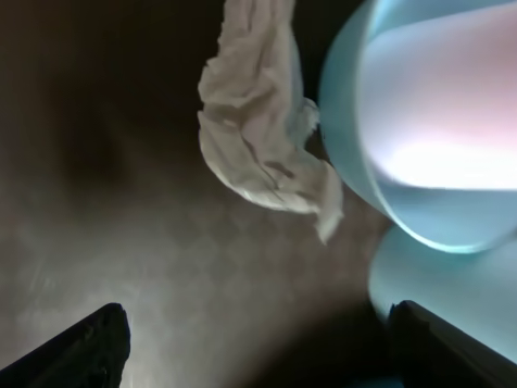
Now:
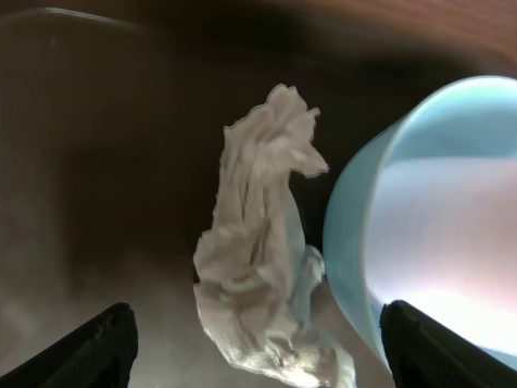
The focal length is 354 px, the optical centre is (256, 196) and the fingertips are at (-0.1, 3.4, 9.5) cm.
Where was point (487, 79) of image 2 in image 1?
out of view
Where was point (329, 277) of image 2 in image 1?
[323, 129]
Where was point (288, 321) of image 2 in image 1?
[285, 139]
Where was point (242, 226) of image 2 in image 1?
[249, 37]
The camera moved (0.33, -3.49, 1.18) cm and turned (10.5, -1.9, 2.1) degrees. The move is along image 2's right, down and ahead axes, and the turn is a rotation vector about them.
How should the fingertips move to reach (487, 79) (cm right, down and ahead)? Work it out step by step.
Same point in image 1: out of view, so can't triangulate
Depth by eye ~ 11.9 cm
Right of the camera = (x - centre x) * depth / focal length = (487 - 256) * 11.9 / 354 = 7.8 cm
Down from the camera = (y - centre y) * depth / focal length = (79 - 196) * 11.9 / 354 = -3.9 cm
From the fingertips = (right, down, depth) - fingertips = (7.8, -3.9, 11.9) - (-0.1, 3.4, 9.5) = (7.9, -7.3, 2.4) cm
Would closing now pinch that exact spot? no
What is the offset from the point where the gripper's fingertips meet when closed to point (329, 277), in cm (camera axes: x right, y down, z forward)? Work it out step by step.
Same point in image 1: (323, 129)
Lens distortion: small
Corrected for the turn = (323, 129) rotated by (-10.5, 1.9, -2.1) degrees = (333, 192)
Shift in y = 192 - 277 = -85 px
Pixels from centre = 192 - 196 = -4 px
Depth = (focal length * move down - pixels from centre * move ahead) / shift = (354 * (-3.49) - (-4) * 1.18) / (-85) = (-1235.46 - (-4.72)) / (-85) = -1230.74 / (-85) = 14.5 cm
Right of the camera = (x - centre x) * depth / focal length = (329 - 256) * 14.5 / 354 = 3.0 cm
Down from the camera = (y - centre y) * depth / focal length = (277 - 196) * 14.5 / 354 = 3.3 cm
From the fingertips = (right, down, depth) - fingertips = (3.0, 3.3, 14.5) - (-0.1, 3.4, 9.5) = (3.1, -0.1, 5.0) cm
Would closing now pinch that exact spot? no
